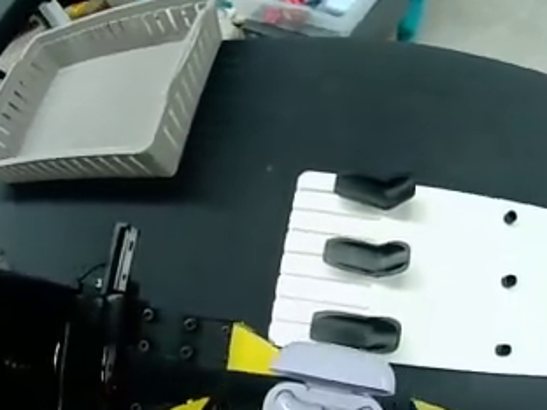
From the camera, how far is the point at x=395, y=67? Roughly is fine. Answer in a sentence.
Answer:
I'd estimate 393 mm.
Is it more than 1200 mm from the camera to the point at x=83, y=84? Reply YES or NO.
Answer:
NO.
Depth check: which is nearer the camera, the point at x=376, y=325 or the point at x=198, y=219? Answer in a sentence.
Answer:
That's the point at x=376, y=325.
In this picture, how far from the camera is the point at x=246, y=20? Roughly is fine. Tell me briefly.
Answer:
About 674 mm from the camera.
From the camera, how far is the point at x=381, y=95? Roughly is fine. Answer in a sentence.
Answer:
The camera is 379 mm from the point at x=381, y=95.
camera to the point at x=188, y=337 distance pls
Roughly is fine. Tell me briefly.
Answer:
Roughly 149 mm from the viewpoint.
